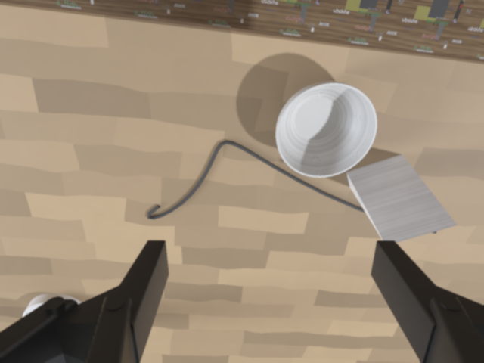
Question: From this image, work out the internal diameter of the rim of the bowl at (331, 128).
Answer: 97 millimetres

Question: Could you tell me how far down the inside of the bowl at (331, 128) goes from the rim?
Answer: 41 millimetres

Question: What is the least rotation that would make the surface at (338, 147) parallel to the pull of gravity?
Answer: 42 deg

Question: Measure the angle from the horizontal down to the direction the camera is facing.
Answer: 59 deg

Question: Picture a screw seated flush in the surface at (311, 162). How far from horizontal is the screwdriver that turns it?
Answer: 27 deg

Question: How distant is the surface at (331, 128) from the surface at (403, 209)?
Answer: 115 millimetres

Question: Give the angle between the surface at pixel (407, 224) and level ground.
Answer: 78 deg

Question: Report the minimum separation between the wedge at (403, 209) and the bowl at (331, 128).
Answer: 39 millimetres

